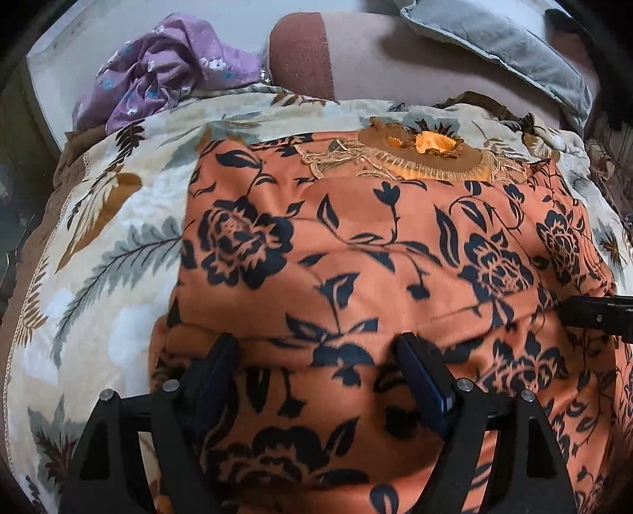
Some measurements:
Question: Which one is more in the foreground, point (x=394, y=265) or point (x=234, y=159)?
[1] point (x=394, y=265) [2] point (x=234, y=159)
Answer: [1]

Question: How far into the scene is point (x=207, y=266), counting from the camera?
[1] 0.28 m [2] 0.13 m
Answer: [2]

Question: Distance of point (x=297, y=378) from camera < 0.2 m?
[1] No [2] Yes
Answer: [2]

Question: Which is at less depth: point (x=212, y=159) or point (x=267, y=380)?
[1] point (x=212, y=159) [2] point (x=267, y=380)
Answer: [2]

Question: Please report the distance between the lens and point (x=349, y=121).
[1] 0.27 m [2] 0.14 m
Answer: [1]

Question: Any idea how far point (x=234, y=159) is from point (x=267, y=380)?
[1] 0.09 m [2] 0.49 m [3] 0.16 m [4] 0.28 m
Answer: [3]

